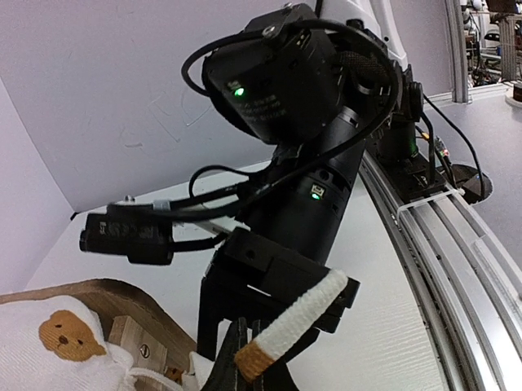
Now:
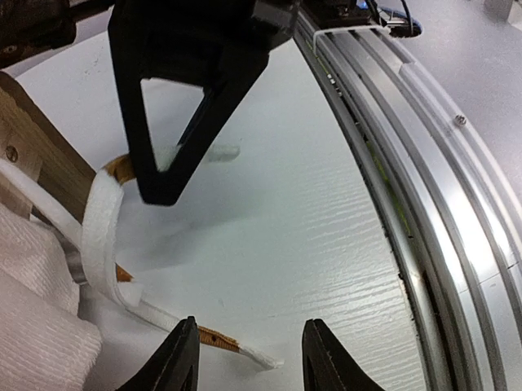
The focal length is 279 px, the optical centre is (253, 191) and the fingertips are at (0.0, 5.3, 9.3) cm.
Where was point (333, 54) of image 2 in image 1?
[414, 231]
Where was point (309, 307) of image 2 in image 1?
out of view
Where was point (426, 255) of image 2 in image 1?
out of view
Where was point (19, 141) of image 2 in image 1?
[149, 338]
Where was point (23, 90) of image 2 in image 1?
[155, 302]
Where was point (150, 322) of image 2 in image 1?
out of view
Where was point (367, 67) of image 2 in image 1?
[444, 244]
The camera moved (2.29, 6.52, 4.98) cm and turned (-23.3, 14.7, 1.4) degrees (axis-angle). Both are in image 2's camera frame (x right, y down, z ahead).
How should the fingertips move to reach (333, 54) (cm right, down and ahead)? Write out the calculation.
Same point in image 1: (414, 231)
Lens distortion: too large to triangulate
Estimated depth ≈ 25.7 cm
Right of the camera ≈ 8.3 cm
Down from the camera ≈ -14.1 cm
From the fingertips = (right, down, depth) - fingertips = (8.3, -14.1, 25.7) - (0.0, 5.3, 9.3) = (8.3, -19.4, 16.4) cm
Is that point where the fingertips would close? no
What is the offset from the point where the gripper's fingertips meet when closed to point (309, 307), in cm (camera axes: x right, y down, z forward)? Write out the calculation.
Same point in image 1: out of view, so can't triangulate
Estimated depth ≈ 15.1 cm
Right of the camera ≈ 3.3 cm
Down from the camera ≈ 6.8 cm
From the fingertips = (right, down, depth) - fingertips = (3.3, 6.8, 15.1) - (0.0, 5.3, 9.3) = (3.3, 1.5, 5.8) cm
Is that point where the fingertips would close? no
